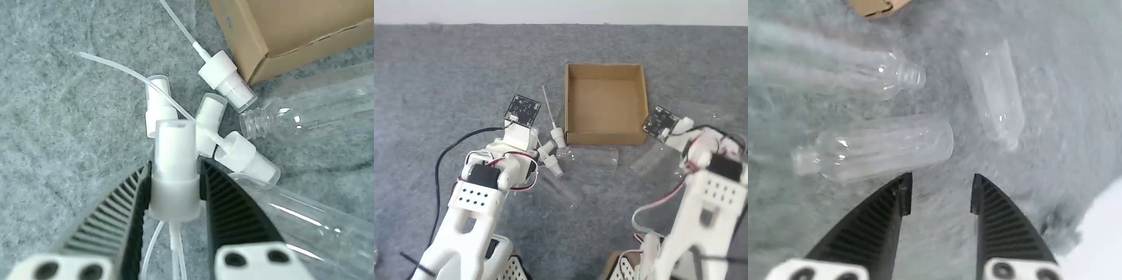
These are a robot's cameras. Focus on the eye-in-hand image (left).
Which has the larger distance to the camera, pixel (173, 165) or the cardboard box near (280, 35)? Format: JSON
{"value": "cardboard box near (280, 35)"}

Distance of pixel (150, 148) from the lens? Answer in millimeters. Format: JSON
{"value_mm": 181}

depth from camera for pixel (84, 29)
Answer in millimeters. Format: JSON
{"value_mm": 191}

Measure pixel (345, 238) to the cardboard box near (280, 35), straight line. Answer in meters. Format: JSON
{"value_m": 0.140}

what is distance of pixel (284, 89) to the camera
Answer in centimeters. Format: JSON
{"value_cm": 17.7}

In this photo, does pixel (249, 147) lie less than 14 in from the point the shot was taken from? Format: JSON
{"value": true}

